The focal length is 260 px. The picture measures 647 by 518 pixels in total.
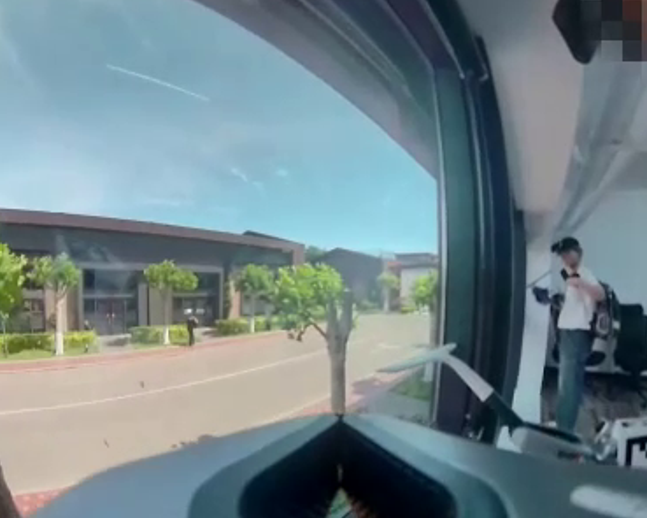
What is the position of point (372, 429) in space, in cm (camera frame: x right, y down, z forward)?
(1.8, 6.1, 8.2)

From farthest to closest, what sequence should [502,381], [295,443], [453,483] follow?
[502,381]
[295,443]
[453,483]

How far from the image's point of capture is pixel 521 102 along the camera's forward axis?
61.6 centimetres

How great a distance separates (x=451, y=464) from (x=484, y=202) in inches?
20.79

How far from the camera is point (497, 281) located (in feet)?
1.495

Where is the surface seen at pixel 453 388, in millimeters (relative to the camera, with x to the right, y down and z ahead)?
(256, 251, 450)

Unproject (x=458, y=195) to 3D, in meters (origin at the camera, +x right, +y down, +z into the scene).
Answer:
(0.264, -0.129, 0.490)

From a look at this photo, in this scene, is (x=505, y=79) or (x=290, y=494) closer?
(x=290, y=494)

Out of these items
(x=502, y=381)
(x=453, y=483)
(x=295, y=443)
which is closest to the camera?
(x=453, y=483)

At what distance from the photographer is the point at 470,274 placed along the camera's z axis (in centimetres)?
46.7

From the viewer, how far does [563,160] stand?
0.839 meters

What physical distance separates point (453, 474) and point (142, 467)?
8.8 cm

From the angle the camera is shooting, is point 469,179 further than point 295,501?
Yes

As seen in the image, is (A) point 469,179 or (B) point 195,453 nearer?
(B) point 195,453

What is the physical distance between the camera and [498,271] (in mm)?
457

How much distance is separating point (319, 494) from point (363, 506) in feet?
0.063

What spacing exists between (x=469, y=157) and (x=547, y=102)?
1.418 feet

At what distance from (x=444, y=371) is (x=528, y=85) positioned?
756mm

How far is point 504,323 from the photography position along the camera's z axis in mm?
447

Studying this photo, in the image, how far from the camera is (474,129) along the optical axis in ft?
1.618

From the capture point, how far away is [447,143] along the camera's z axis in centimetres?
51.2

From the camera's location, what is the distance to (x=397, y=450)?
0.224 feet

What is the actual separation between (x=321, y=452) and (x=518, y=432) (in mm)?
310
